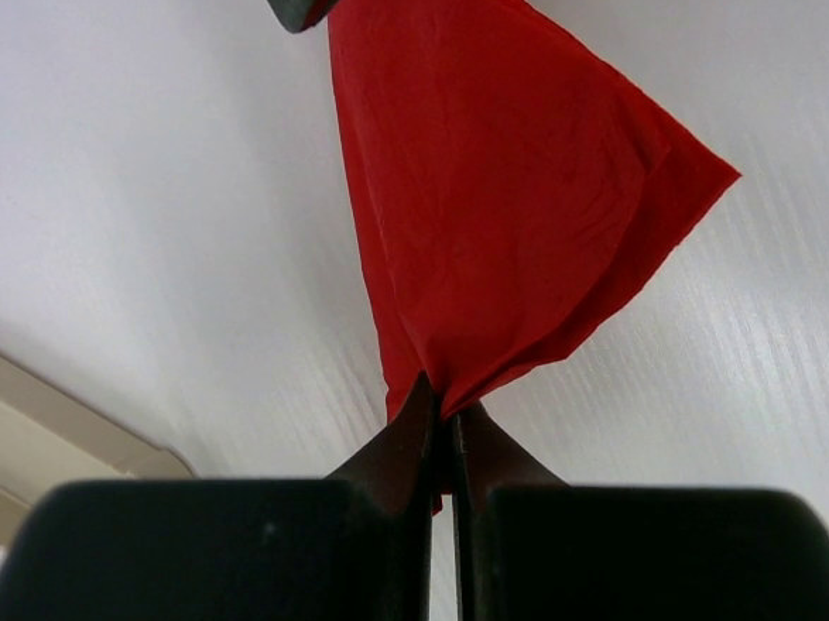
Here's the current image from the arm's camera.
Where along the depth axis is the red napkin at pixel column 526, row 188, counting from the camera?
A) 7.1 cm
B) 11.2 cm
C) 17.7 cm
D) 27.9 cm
B)
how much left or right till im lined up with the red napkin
right: 1.8 cm
